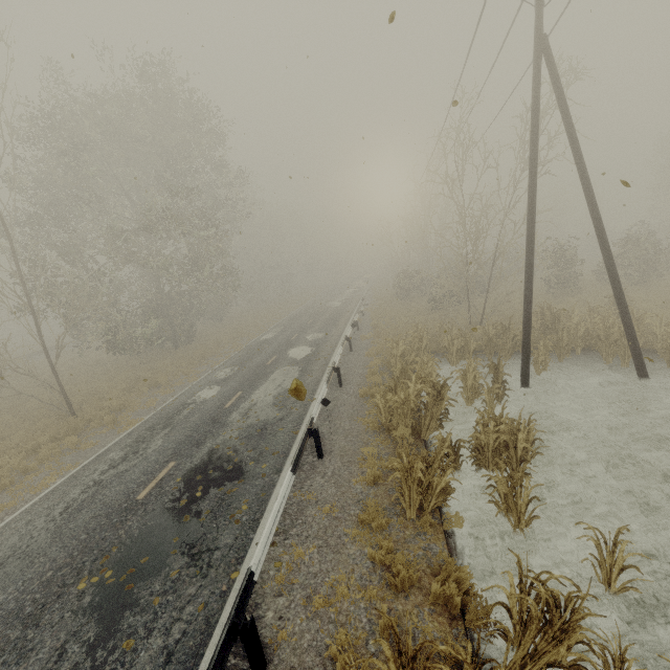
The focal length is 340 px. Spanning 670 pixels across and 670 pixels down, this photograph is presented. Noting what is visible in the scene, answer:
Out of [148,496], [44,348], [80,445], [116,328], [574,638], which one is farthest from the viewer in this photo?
[116,328]

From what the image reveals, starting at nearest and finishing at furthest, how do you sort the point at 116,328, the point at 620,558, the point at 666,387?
the point at 620,558 < the point at 666,387 < the point at 116,328

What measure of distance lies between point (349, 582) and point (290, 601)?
1029mm

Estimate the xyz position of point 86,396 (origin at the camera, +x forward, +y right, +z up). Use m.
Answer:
(17.61, -13.07, -3.22)

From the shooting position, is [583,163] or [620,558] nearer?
[620,558]

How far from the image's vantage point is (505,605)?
180 inches

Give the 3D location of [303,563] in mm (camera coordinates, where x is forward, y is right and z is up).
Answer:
(6316, -602, -4313)

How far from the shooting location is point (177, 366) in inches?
860

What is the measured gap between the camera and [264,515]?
24.5 feet

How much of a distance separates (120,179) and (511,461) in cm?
2694

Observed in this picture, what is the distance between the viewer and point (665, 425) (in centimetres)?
912

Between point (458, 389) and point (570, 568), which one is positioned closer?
point (570, 568)

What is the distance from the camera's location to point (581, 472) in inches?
317

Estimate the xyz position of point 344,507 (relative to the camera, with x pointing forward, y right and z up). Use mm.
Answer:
(7547, 224, -3880)

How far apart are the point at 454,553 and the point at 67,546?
8.19 m

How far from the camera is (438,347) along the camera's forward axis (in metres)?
17.5

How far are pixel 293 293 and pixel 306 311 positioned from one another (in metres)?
21.7

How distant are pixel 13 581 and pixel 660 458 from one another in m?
14.4

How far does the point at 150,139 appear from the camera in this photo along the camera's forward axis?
20.1m

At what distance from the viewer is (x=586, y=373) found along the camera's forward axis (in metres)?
12.6

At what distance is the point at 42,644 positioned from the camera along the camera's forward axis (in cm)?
534

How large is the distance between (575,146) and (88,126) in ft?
80.7

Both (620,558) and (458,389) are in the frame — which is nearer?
(620,558)
